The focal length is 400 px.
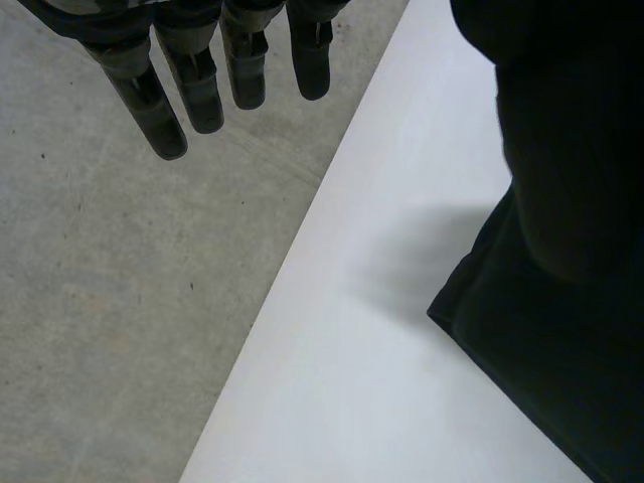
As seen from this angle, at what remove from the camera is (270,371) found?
0.460 m

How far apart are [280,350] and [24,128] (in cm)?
38.7

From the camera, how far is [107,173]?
0.479 m

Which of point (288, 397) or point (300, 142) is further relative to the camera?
point (300, 142)

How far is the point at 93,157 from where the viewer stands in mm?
472

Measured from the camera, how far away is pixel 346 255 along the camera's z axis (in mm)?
428

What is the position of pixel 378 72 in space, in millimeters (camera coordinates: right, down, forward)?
(80, -246, 563)

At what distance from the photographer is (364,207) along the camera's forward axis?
1.423ft

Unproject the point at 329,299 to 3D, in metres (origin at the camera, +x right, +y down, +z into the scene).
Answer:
(0.007, 0.058, 0.423)

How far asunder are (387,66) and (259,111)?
0.616 ft

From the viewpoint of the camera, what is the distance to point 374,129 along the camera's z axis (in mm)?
492

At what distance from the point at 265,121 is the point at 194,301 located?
0.861ft

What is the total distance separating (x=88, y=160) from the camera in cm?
47.0

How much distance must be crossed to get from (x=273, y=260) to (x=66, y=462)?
36.2 cm

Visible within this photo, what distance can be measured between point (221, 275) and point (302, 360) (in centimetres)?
18.7

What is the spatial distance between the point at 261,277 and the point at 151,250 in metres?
0.148

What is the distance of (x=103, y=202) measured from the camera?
0.480 metres

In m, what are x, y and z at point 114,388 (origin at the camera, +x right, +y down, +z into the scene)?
(-0.268, 0.185, 0.503)

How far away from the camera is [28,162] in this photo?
17.70 inches
